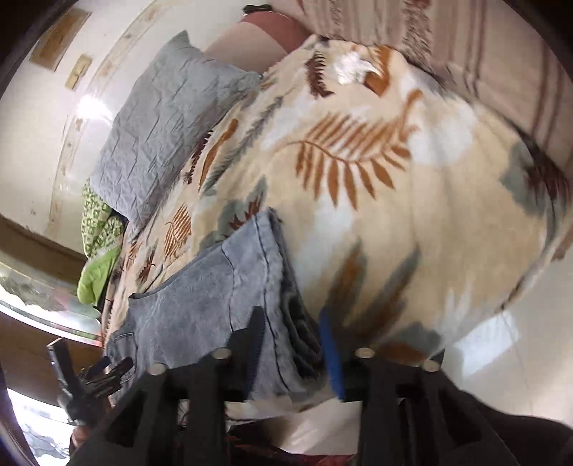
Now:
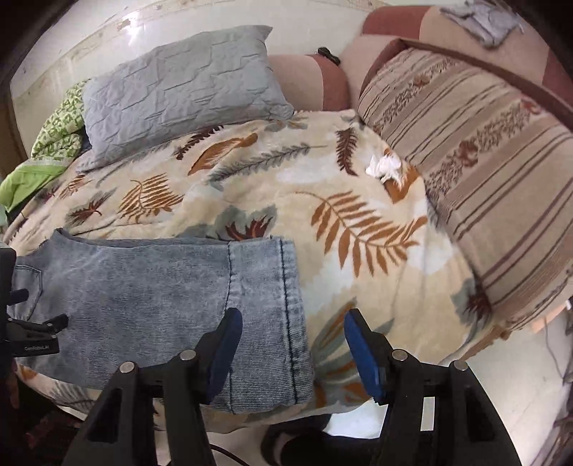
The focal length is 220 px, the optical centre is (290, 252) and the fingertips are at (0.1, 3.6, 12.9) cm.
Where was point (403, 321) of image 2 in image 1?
[432, 246]
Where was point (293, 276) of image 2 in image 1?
[271, 249]
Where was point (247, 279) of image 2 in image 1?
[242, 269]
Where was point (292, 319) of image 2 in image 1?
[268, 300]
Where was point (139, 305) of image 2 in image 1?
[186, 326]
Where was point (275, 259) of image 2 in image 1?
[255, 239]
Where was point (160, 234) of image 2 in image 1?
[189, 258]
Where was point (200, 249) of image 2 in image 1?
[205, 260]
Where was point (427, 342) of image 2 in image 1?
[482, 267]
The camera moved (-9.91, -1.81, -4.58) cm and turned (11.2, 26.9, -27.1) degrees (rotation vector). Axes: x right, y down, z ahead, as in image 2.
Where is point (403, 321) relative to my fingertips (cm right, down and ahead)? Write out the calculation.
In image 1: (432, 246)
Lens distortion: large, but it mostly cancels out here
With the camera's turn undone = (432, 246) rotated by (-11.2, -26.9, 27.1) degrees = (298, 322)
Disparity in x = 298 - 403 = -105 px
Pixels from centre = 298 - 290 = 8 px
Depth = (focal length × move right - pixels from centre × move ahead) / disparity = (220 × (-9.91) - 8 × (-4.58)) / (-105) = (-2180.2 - (-36.64)) / (-105) = -2143.56 / (-105) = 20.4 cm
Right of the camera ≈ 12.0 cm
Down from the camera ≈ 7.3 cm
From the fingertips = (right, down, depth) - fingertips = (12.0, 7.3, 20.4) - (0.1, 3.6, 12.9) = (11.9, 3.7, 7.5) cm
If I closed now, would that point be between the fingertips? no
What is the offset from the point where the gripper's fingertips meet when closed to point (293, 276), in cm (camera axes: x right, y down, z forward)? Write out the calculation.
In image 1: (271, 249)
Lens distortion: small
With the camera's turn undone = (271, 249) rotated by (-11.2, -26.9, 27.1) degrees = (150, 257)
Disparity in x = 150 - 293 = -143 px
Pixels from centre = 150 - 290 = -140 px
Depth = (focal length × move right - pixels from centre × move ahead) / disparity = (220 × (-9.91) - (-140) × (-4.58)) / (-143) = (-2180.2 - 641.2) / (-143) = -2821.4 / (-143) = 19.7 cm
Right of the camera = (x - centre x) × depth / focal length = (293 - 290) × 19.7 / 220 = 0.3 cm
Down from the camera = (y - centre y) × depth / focal length = (276 - 252) × 19.7 / 220 = 2.1 cm
From the fingertips = (right, down, depth) - fingertips = (0.3, 2.1, 19.7) - (0.1, 3.6, 12.9) = (0.2, -1.5, 6.8) cm
If I closed now, would that point be between the fingertips? no
